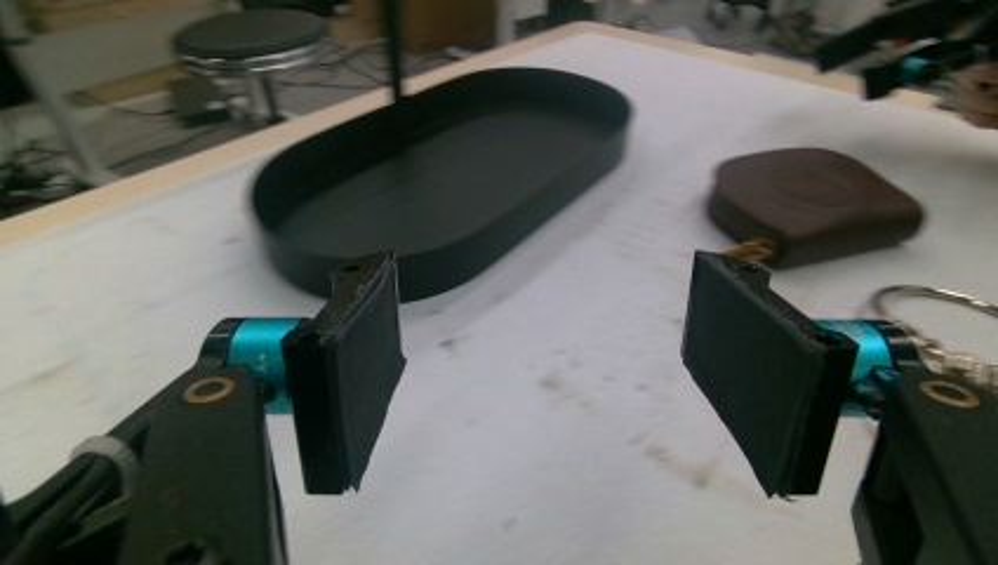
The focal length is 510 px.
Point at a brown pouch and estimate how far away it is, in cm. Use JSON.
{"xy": [806, 198], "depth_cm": 29.1}
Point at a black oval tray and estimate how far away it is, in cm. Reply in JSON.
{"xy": [431, 182], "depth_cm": 35.0}
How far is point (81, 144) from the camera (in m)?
1.42
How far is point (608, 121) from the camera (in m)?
0.41
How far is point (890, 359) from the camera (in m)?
0.08
